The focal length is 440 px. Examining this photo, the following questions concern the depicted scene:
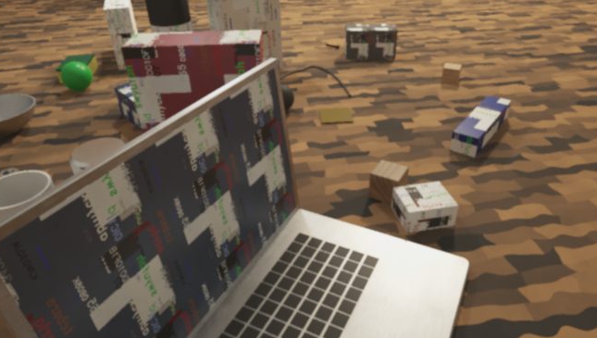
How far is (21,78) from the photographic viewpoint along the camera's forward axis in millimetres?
1132

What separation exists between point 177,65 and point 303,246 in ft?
0.935

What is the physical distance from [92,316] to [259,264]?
225mm

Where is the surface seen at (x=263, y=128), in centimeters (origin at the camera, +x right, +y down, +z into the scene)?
(-4.1, -4.8, 51.4)

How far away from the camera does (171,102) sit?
1.965ft

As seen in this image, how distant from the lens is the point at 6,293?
0.929ft

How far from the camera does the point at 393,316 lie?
46.6 centimetres

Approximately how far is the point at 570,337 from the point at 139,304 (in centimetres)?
42.8

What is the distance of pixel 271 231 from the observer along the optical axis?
0.564 meters

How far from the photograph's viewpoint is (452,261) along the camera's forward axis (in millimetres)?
529

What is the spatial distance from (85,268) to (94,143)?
1.041 ft

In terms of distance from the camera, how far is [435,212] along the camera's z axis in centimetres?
58.1

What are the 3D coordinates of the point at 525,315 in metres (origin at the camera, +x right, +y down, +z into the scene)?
(0.248, 0.160, 0.475)

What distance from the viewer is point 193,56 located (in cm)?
56.5

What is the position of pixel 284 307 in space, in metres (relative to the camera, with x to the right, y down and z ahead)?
(-0.015, 0.151, 0.480)

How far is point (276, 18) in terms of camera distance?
1.060 metres
